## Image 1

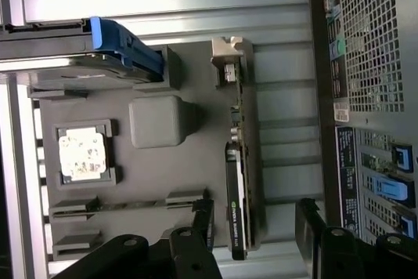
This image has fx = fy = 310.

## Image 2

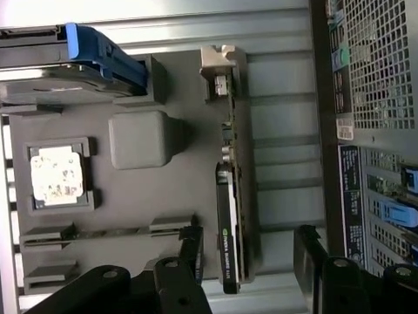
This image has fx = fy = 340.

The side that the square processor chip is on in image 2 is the left.
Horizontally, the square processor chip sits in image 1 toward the left.
